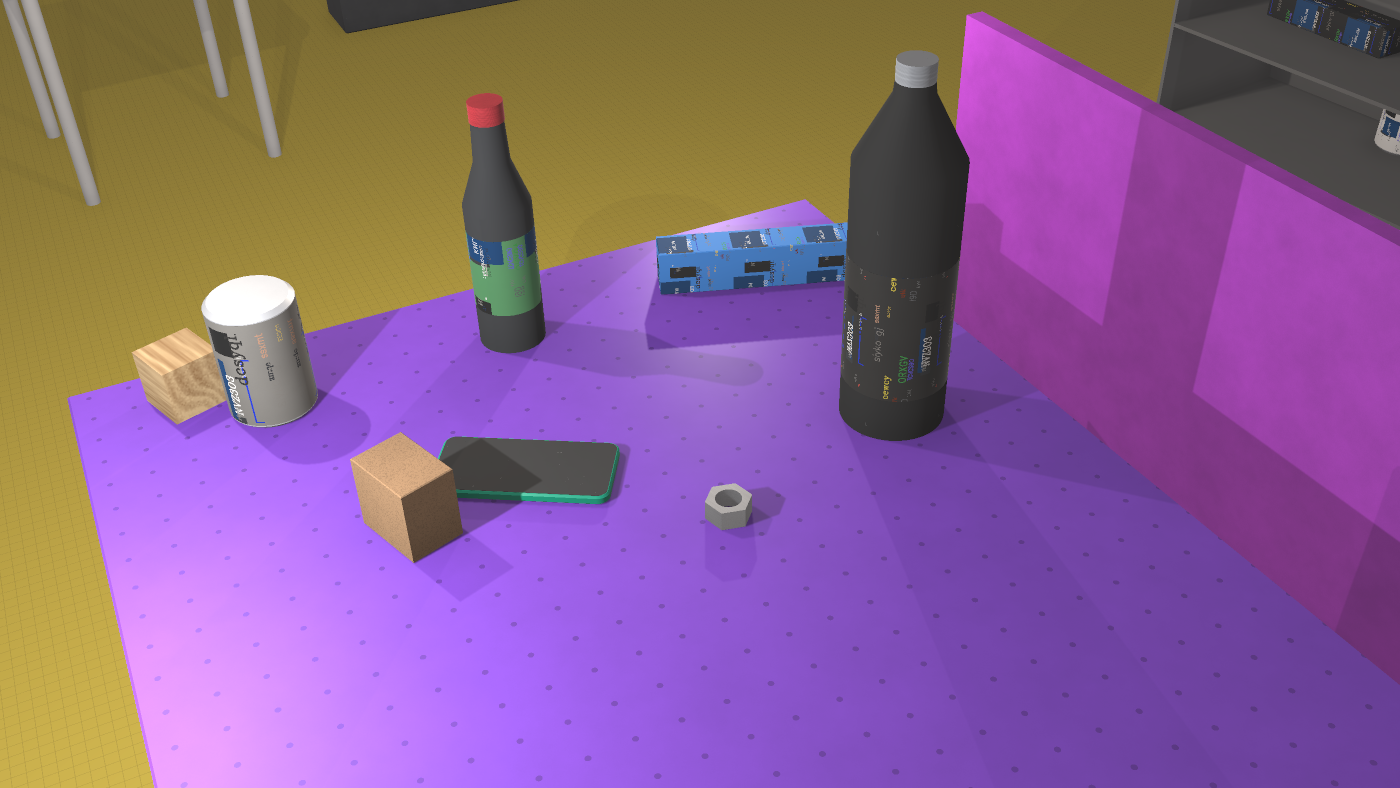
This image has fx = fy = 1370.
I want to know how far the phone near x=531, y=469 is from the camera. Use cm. 108.8
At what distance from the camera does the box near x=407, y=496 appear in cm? 98.1
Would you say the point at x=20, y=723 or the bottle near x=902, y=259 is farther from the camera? point at x=20, y=723
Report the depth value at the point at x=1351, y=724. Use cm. 87.5
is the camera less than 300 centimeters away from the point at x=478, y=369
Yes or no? Yes.
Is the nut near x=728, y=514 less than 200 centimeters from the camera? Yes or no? Yes.
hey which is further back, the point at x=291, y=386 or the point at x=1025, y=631 point at x=291, y=386
